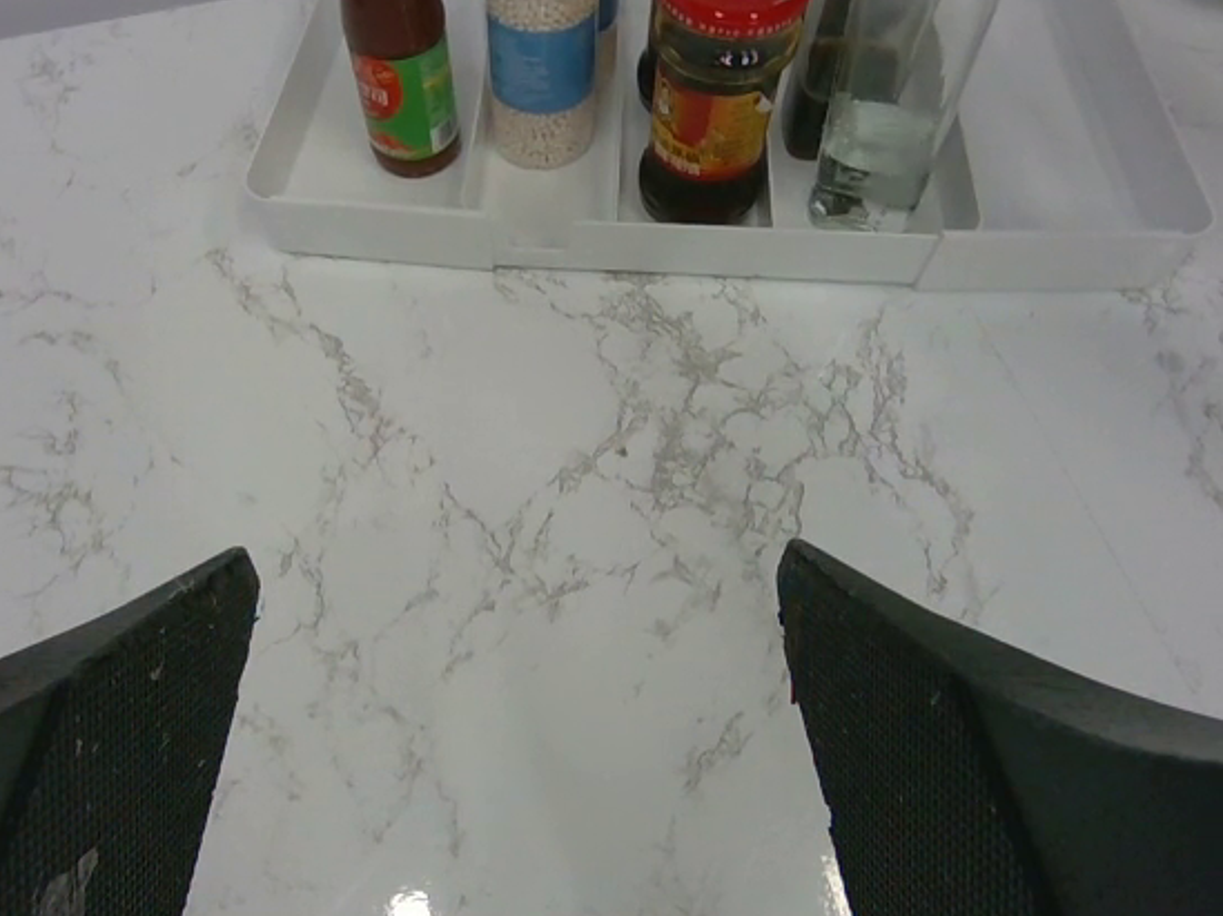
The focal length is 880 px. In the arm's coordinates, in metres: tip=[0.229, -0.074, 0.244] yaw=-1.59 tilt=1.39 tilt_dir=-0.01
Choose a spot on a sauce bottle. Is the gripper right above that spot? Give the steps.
Sauce bottle: pixel (399, 47)
Going straight down, the gripper lands at: (547, 780)
Error right in the picture ≈ -0.067 m
Error up in the picture ≈ 0.331 m
Picture right, in the arm's axes = (cos(yaw), sin(yaw)) = (cos(-1.59), sin(-1.59)) = (-0.019, -1.000)
Picture up, in the arm's axes = (-sin(yaw), cos(yaw)) = (1.000, -0.019)
Move = error right · picture right + error up · picture up = -0.067 · (-0.019, -1.000) + 0.331 · (1.000, -0.019) = (0.332, 0.061) m
Goal = tip + move = (0.229, -0.074) + (0.332, 0.061) = (0.561, -0.013) m
Length of the move = √(0.332² + 0.061²) = 0.338 m
Lined up (within 0.02 m)? 0.338 ≥ 0.02, so no
